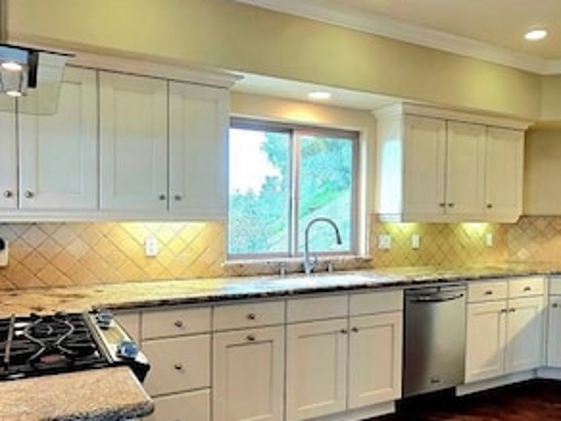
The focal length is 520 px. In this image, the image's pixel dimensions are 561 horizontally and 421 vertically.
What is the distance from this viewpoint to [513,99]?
14.1ft

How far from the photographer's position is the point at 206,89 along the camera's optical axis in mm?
3159

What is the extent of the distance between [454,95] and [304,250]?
5.48ft

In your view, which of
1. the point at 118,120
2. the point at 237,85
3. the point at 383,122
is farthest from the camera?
the point at 383,122

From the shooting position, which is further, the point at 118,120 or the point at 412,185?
the point at 412,185

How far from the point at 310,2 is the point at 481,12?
115 centimetres

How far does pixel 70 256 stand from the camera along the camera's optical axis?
3033 millimetres

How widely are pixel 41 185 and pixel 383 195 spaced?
249 centimetres

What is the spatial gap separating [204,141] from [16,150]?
3.27 ft

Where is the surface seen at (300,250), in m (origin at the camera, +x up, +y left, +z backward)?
(-0.31, -0.16, -3.95)

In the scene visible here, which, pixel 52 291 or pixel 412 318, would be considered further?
pixel 412 318

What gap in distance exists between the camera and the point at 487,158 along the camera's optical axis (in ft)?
14.3

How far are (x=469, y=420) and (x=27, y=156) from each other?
3.21 meters

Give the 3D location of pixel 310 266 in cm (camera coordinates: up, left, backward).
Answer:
(-42, -23, -383)

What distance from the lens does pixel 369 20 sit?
11.7ft

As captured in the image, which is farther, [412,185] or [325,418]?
[412,185]

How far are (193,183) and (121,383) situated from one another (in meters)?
1.82

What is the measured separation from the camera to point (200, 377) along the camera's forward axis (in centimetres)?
282

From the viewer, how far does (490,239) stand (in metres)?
4.81

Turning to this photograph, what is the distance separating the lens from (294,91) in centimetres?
362

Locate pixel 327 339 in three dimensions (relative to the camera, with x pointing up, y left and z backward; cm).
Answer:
(-82, -30, -324)

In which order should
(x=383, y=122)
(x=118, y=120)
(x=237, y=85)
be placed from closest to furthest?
(x=118, y=120), (x=237, y=85), (x=383, y=122)

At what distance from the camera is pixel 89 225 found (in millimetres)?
3086
